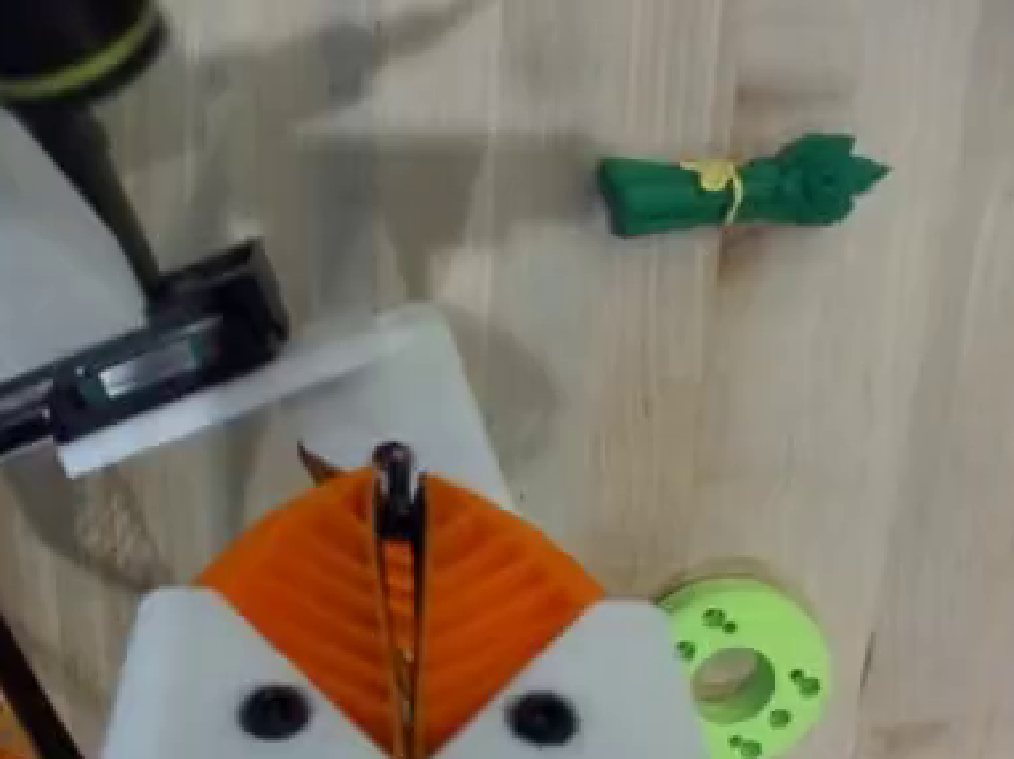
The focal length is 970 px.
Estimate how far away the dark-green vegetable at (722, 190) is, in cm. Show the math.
Real size ≈ 10.2 cm
Edges: (606, 204), (888, 171)
Size in pixels = √((888 − 606)² + (204 − 171)²) = 284 px
Distance from the camera = focal length × real size ÷ size in pixels = 970 × 10.2 ÷ 284 = 34.8 cm
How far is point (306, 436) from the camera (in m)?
0.218
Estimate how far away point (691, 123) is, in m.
0.374
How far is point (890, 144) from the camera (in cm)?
38.2
